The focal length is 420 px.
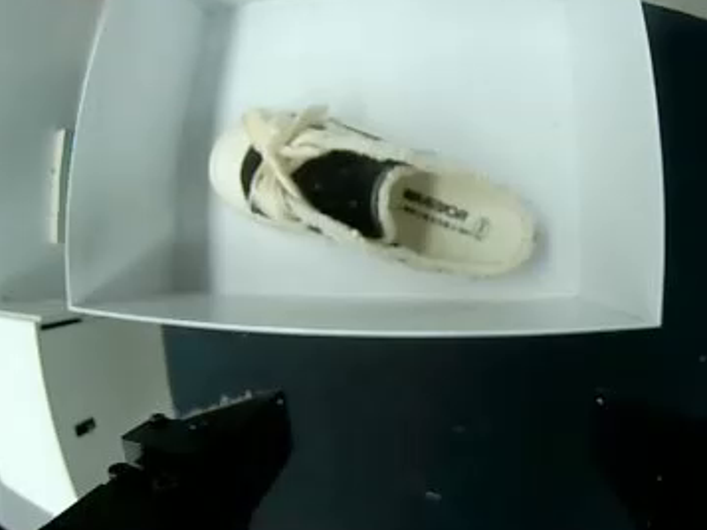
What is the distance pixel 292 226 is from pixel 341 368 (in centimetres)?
13.1

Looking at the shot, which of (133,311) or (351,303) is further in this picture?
(351,303)

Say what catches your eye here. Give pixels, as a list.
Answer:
- white box (389,313)

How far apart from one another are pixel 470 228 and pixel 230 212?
21.1 cm

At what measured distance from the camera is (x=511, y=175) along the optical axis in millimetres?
321

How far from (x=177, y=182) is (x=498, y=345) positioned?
1.086ft

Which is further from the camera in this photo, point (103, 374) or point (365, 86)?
point (103, 374)

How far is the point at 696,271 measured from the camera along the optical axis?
292mm

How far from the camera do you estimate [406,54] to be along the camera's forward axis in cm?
33.4

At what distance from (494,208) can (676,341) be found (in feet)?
0.731

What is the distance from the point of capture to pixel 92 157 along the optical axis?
0.268 m

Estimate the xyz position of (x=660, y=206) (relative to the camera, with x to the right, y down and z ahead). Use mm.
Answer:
(160, -31, 176)

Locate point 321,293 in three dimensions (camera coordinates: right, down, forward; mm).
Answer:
(-27, 24, 353)

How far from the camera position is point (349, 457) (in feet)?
1.172

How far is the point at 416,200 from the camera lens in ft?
1.019

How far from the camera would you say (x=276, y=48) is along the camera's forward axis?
357 mm

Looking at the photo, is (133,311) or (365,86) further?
(365,86)

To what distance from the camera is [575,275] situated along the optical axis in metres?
0.314
